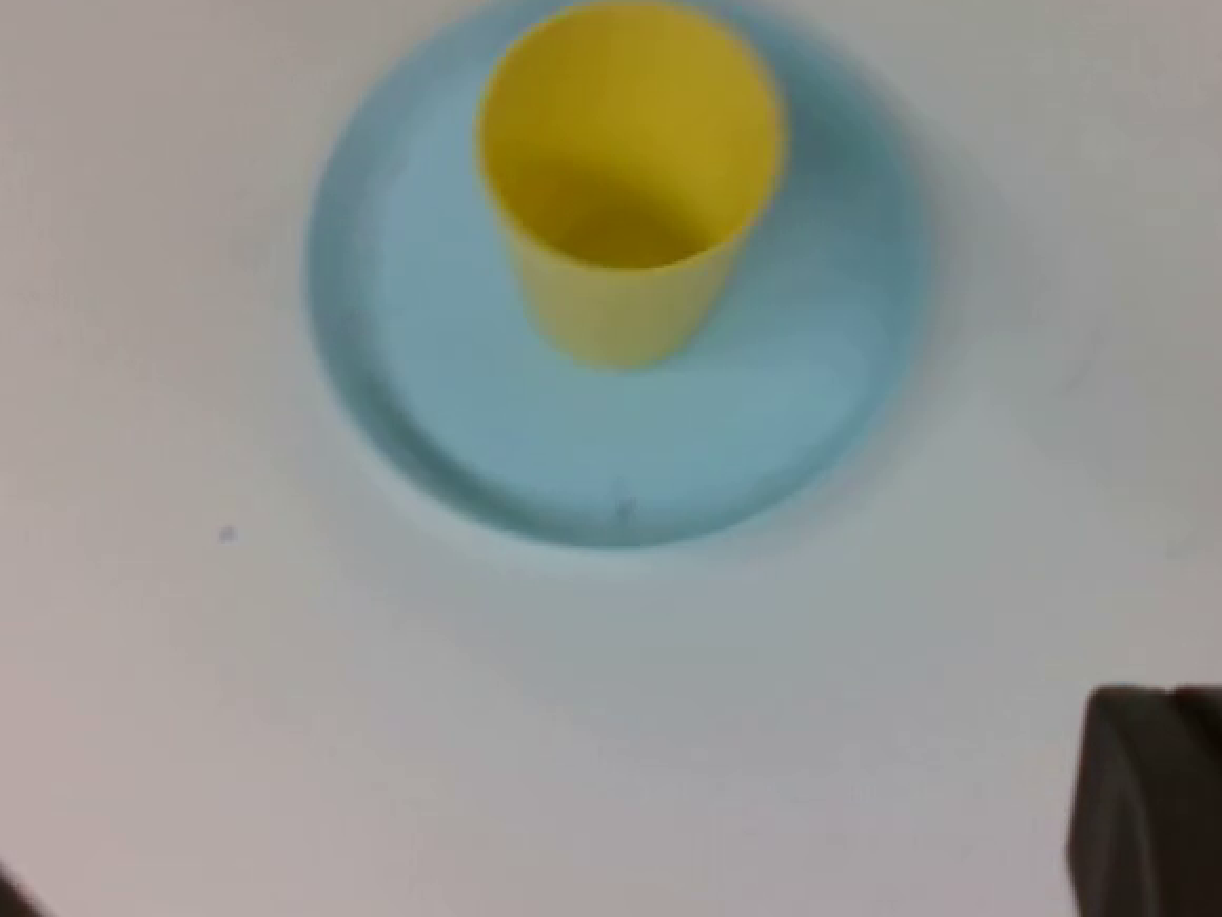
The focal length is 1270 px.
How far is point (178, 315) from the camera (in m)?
0.414
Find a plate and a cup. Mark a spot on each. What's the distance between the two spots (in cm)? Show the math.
Plate: pixel (550, 447), depth ≈ 40.5 cm
Cup: pixel (628, 116), depth ≈ 38.6 cm
Offset across the image ≈ 10.4 cm
Depth offset = 40.5 - 38.6 = 1.9 cm
Straight-line distance = √(offset across the image² + depth offset²) = √(10.4² + 1.9²) = 10.6 cm
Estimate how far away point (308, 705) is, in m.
0.380
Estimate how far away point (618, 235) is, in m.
0.421
